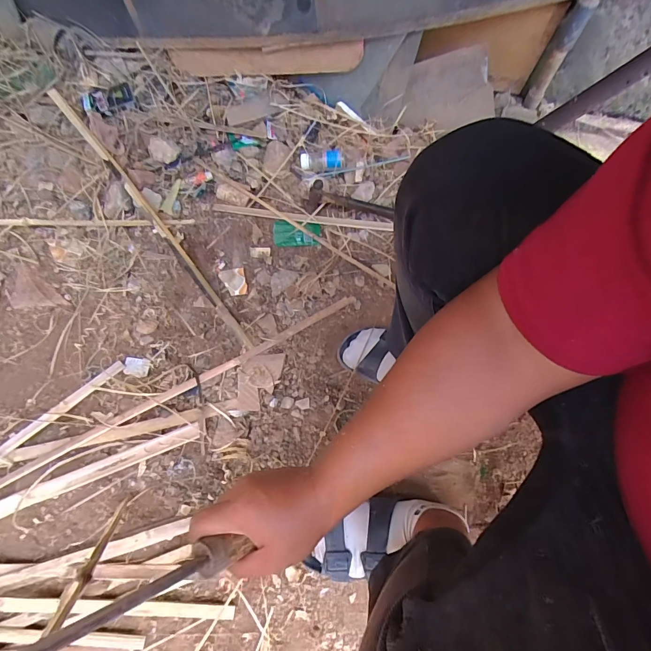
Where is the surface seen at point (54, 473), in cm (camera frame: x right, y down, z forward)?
(-45.4, 24.8, 61.7)

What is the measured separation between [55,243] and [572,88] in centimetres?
121.7

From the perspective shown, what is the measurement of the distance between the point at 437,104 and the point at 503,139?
1.922 ft

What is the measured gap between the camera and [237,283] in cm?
72.8

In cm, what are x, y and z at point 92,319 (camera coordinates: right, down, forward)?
(-45.0, -1.2, 71.2)

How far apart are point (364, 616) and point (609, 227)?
62.2 cm

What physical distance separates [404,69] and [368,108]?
0.106 meters

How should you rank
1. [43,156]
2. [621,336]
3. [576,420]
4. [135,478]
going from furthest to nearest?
[43,156] > [135,478] > [576,420] > [621,336]

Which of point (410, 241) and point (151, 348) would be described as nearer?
point (410, 241)

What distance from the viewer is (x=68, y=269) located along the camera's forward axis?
75.3 centimetres

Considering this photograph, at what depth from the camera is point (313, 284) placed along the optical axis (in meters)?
0.713

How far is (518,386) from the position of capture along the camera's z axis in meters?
0.278

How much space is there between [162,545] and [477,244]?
2.085ft

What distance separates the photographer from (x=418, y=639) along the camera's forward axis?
0.229 metres

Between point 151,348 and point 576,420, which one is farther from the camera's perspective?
point 151,348

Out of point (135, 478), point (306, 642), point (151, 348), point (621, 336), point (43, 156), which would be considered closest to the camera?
point (621, 336)

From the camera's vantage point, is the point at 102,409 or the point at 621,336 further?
the point at 102,409

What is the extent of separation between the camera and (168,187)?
2.625ft

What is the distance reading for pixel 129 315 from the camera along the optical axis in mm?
724

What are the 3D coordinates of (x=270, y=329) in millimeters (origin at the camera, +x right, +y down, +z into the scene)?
(-104, 7, 698)

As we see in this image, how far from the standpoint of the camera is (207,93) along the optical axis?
784mm

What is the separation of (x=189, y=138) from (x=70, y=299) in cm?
41.9

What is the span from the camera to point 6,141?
2.690 feet
